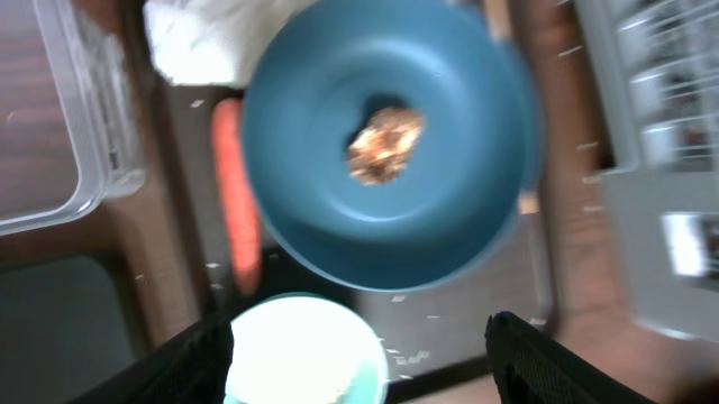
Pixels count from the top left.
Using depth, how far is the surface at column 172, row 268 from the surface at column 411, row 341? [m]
Approximately 0.195 m.

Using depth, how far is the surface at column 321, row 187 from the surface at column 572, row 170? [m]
Approximately 0.226 m.

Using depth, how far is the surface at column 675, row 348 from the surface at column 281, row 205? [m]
Approximately 0.419 m.

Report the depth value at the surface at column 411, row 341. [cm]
Approximately 30.4 cm.

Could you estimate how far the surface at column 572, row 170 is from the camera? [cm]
Approximately 32.7 cm.

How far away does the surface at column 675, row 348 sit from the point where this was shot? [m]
Approximately 0.368 m.

